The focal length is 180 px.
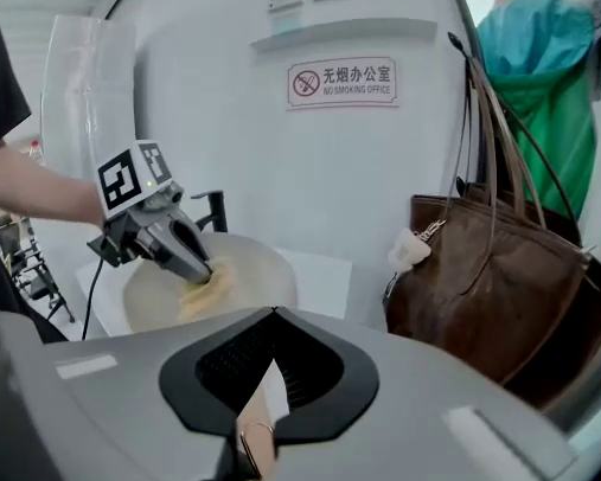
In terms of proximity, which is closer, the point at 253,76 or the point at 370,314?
the point at 253,76

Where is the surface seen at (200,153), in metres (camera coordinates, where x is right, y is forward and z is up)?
(-0.323, 0.487, 0.284)

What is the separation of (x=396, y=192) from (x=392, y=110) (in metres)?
0.175

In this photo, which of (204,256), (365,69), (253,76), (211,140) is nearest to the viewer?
(204,256)

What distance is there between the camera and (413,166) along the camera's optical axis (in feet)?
1.097

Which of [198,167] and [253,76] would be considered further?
[198,167]

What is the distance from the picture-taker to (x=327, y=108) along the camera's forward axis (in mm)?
339

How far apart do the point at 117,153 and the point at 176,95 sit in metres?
0.578

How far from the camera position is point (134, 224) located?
0.138 metres

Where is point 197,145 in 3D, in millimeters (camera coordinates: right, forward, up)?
(-336, 478, 313)

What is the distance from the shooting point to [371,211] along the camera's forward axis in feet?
1.333

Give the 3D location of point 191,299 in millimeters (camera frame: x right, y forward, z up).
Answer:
(-136, 199, -78)

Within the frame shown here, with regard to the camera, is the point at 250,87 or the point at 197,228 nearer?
the point at 197,228

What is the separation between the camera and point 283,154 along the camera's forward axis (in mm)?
417

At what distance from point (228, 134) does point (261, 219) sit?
0.897ft

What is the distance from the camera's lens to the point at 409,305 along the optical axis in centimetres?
30.4

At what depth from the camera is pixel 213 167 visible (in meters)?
0.495

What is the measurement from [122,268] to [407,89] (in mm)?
837

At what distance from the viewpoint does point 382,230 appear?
1.360ft

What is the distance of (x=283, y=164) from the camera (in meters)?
0.428

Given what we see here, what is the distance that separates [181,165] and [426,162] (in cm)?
73.7

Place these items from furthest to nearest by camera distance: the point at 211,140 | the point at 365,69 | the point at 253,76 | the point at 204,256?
the point at 211,140, the point at 253,76, the point at 365,69, the point at 204,256

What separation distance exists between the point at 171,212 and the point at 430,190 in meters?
0.480
